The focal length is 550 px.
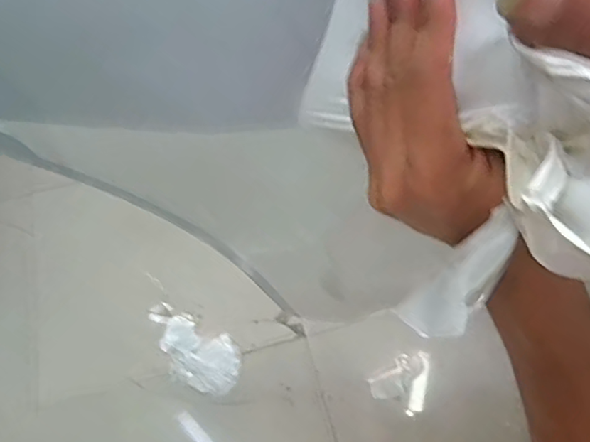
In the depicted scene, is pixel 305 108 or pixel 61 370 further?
pixel 61 370

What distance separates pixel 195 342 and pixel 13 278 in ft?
1.660

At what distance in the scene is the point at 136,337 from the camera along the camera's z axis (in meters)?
1.288

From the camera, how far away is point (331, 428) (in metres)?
1.179

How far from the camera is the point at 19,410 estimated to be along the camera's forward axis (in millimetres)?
1244

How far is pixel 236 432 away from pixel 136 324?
349 millimetres

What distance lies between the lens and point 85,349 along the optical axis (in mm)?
1296

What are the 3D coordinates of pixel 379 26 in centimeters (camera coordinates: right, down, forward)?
(4.1, -9.4, 26.8)

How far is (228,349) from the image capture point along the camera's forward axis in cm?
126.9

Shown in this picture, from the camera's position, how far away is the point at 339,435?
1.175 metres

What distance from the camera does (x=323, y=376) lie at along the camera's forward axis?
49.05 inches

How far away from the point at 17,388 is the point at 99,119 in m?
1.125

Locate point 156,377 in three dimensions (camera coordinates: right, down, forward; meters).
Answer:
(-0.313, 0.353, 1.245)

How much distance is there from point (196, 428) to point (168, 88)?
1.006 meters

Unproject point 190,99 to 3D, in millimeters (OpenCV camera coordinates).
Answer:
(-65, -77, 347)

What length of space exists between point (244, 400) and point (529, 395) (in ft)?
3.222

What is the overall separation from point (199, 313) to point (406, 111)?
1133 millimetres

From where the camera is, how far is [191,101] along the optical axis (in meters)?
0.348

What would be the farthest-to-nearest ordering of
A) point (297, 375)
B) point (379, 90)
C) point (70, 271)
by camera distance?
point (70, 271)
point (297, 375)
point (379, 90)

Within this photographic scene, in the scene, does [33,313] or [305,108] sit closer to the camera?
[305,108]

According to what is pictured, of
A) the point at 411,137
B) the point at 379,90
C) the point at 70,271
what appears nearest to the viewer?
the point at 411,137

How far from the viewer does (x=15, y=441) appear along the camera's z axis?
1.216 m
